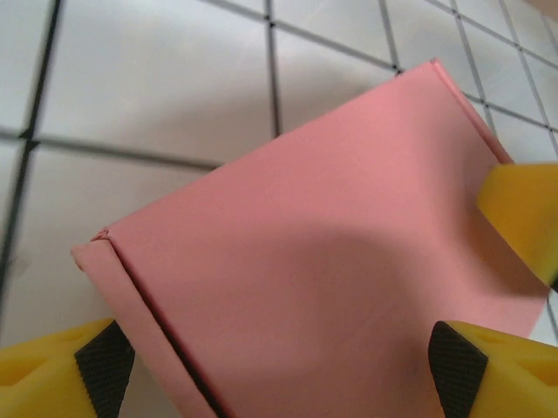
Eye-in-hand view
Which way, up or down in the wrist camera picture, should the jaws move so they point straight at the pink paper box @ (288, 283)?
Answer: up
